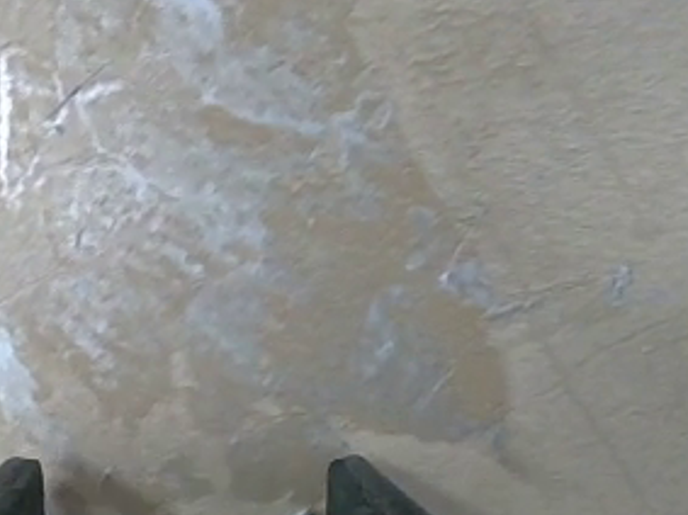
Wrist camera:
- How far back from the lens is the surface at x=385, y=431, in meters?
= 0.153
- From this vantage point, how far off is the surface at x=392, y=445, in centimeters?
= 15.3
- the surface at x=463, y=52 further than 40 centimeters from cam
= No.
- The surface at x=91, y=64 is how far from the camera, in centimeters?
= 15.4
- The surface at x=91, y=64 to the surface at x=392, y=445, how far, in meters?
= 0.078
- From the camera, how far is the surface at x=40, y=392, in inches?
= 5.9
